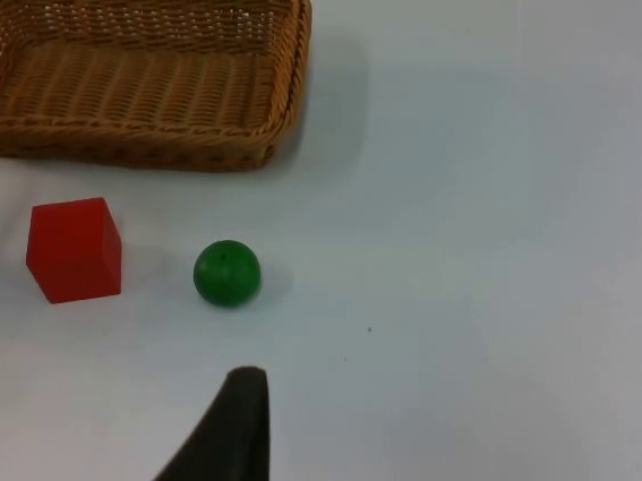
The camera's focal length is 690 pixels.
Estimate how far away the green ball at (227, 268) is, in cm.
45.0
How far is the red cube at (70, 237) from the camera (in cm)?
46.9
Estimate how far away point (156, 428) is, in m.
0.41
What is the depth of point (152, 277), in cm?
47.9
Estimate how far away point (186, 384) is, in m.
0.43
